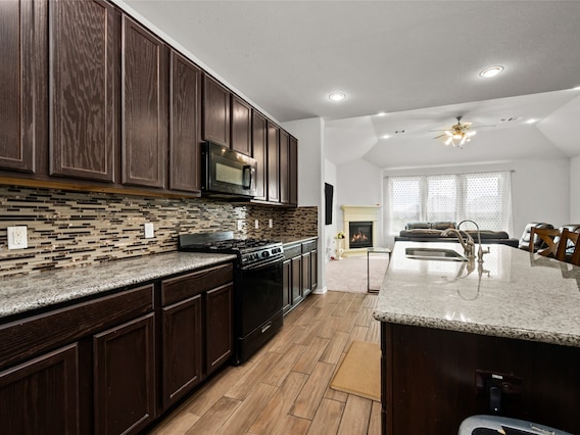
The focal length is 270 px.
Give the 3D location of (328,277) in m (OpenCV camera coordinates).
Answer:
(0.76, 1.16, 5.13)

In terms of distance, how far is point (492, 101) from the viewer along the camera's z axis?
13.8 feet

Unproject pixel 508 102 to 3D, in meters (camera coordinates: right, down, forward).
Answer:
(3.73, -1.96, 4.32)

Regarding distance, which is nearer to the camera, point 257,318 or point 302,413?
point 302,413

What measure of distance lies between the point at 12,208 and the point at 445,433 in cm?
213

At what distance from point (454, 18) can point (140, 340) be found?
115 inches

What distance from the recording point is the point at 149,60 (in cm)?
177

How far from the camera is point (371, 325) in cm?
278

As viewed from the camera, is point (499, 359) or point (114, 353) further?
point (114, 353)

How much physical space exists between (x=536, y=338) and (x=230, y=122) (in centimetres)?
252

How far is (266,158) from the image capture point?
124 inches

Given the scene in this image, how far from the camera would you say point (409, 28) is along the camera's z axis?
78.3 inches

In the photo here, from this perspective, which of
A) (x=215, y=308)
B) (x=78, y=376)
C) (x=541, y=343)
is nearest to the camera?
(x=541, y=343)

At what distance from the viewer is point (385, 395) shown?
2.92 feet

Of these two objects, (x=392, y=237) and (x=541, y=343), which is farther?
(x=392, y=237)

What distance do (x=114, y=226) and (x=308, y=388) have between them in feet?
5.69

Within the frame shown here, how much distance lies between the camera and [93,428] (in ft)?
3.90

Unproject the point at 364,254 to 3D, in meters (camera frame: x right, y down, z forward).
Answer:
(2.25, 1.12, 7.85)

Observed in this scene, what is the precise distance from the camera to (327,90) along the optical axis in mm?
3034

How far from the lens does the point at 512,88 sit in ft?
9.43

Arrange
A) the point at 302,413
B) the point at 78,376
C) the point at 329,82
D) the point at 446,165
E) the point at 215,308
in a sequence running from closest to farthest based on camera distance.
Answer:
the point at 78,376 < the point at 302,413 < the point at 215,308 < the point at 329,82 < the point at 446,165

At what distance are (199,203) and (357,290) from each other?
276cm

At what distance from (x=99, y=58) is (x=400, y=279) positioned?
6.37 feet
